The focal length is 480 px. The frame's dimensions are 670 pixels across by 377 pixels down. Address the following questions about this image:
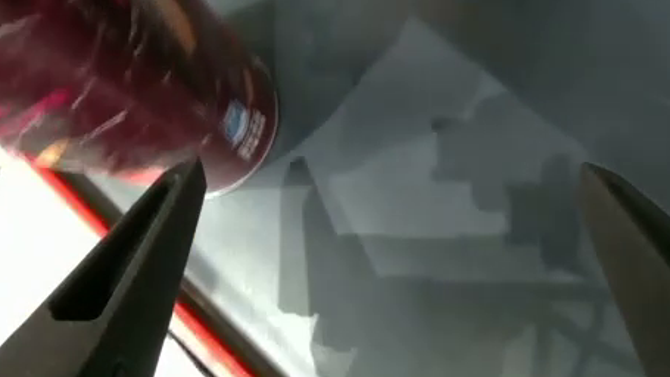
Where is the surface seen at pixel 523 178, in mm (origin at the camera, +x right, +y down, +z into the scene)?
(81, -4, 202)

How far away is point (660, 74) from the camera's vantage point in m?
0.207

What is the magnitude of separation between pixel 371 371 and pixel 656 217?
12.8 cm

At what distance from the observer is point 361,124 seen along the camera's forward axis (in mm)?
210

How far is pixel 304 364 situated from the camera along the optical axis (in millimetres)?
193

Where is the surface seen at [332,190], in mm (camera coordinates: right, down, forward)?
(-1, 1, 205)

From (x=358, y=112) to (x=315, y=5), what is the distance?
0.180 ft

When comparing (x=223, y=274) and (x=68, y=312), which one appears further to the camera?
(x=223, y=274)

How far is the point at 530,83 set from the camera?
20.9cm

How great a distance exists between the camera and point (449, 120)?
8.19 inches

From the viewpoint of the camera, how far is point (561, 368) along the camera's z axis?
0.618 feet

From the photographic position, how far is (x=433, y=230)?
0.657ft

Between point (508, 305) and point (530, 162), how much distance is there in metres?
0.061

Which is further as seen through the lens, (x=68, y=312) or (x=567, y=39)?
(x=567, y=39)

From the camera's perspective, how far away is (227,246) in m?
0.204

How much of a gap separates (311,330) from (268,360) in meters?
0.021

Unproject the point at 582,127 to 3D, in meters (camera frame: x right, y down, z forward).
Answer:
(0.108, -0.027, 0.205)

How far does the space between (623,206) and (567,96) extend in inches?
4.84

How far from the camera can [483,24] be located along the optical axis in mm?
215

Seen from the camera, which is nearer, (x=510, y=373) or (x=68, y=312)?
(x=68, y=312)

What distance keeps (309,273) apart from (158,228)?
0.107m
